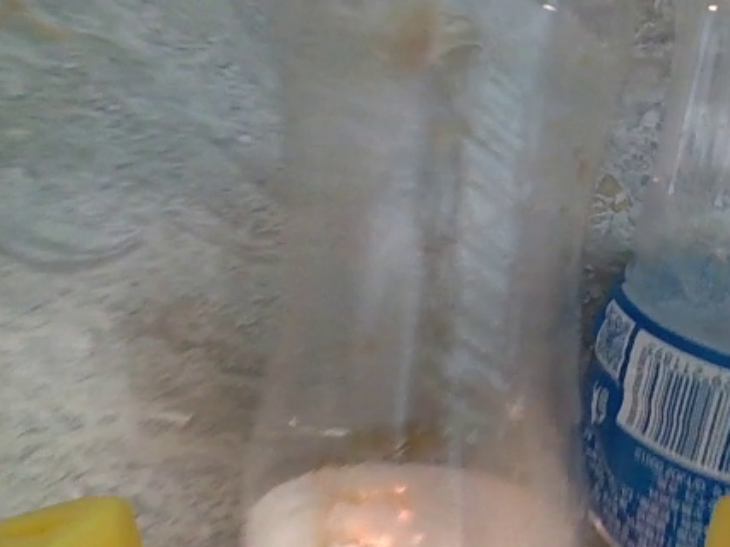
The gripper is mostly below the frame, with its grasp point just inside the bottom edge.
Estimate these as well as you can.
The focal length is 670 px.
Operator: How far must the end effector travel sideways and vertically to aim directly at the bottle seen at (455, 36)? Give it in centimetres.
Robot: 0.7 cm right, then 5.7 cm up.
Operator: Along the viewing direction, how far away is the bottle seen at (455, 36)? Give it in centimetres.
Robot: Around 14.8 cm.
